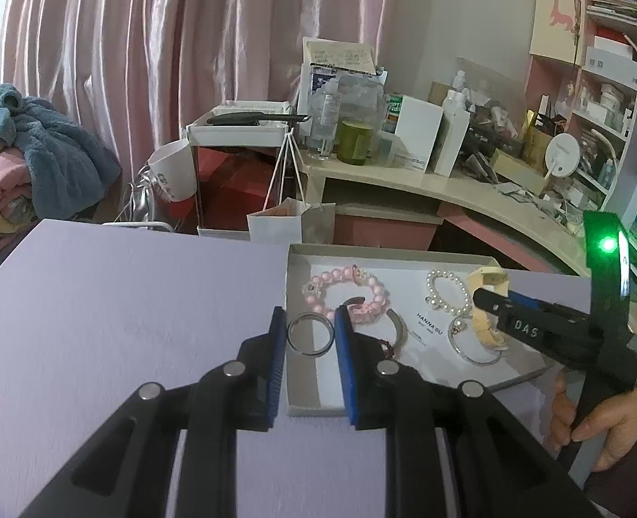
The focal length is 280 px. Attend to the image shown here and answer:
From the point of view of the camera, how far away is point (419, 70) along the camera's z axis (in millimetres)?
789

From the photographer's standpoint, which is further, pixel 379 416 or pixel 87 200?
pixel 87 200

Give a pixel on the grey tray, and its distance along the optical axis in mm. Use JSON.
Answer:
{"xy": [385, 257], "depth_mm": 342}

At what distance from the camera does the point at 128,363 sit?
0.197 metres

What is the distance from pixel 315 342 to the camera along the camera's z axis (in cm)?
25.3

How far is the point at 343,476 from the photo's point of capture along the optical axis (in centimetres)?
16.1

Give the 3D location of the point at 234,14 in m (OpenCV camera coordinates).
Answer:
(-0.250, -0.735, 0.576)

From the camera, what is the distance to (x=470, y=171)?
782 mm

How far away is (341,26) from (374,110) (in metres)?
0.407

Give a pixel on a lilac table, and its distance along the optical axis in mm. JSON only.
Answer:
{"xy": [107, 314], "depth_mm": 228}

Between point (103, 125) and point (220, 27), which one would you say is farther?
point (103, 125)

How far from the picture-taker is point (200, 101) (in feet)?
2.500

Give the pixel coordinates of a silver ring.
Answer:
[311, 336]

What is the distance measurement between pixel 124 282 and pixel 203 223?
391 mm

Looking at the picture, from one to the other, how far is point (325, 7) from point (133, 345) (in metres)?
0.997

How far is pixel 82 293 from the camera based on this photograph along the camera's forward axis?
0.237 m

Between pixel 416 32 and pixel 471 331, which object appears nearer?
pixel 471 331

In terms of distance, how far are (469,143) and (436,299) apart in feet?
2.511

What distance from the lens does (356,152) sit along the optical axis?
0.617 m

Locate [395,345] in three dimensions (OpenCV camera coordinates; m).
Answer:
(0.075, 0.084, 0.257)
